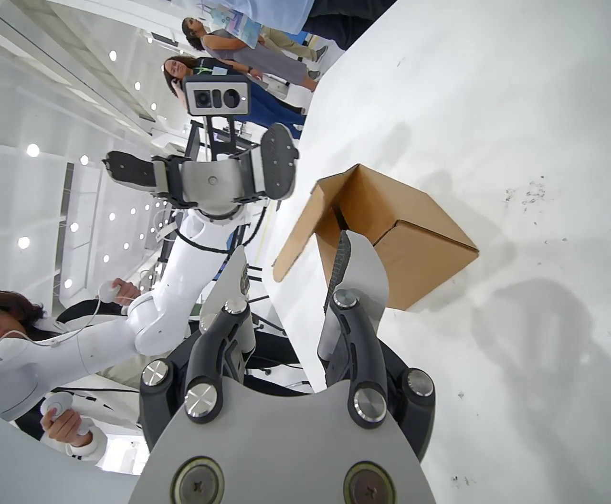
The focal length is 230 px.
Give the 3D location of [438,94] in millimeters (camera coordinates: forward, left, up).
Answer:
(222, -153, 157)

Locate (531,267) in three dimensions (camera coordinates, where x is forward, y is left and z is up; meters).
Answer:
(0.126, -0.146, -0.013)

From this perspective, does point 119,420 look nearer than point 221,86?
No

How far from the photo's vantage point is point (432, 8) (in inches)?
9.87

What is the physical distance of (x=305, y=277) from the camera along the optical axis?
0.433 meters

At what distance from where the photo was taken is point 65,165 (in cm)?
321.7

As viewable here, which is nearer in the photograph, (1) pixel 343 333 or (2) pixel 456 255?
(1) pixel 343 333

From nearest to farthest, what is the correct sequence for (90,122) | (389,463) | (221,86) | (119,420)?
(389,463)
(221,86)
(119,420)
(90,122)

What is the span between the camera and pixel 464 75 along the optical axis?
196mm

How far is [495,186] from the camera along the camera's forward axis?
0.509 ft

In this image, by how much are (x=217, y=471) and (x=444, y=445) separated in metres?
0.183

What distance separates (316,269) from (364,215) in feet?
0.815

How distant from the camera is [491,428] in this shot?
0.123m

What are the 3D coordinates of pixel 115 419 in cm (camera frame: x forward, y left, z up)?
(59.5, 48.3, -47.9)

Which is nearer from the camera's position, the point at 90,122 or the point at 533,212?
the point at 533,212

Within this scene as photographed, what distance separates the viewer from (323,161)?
478mm

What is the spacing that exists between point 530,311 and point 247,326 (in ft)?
0.530

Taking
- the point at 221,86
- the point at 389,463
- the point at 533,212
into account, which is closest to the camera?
the point at 389,463

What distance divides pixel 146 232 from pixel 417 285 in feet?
20.420

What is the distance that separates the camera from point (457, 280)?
168 mm

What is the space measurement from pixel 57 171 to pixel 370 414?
469.0cm

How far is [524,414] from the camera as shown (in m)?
0.110

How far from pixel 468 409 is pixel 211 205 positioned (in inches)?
10.43
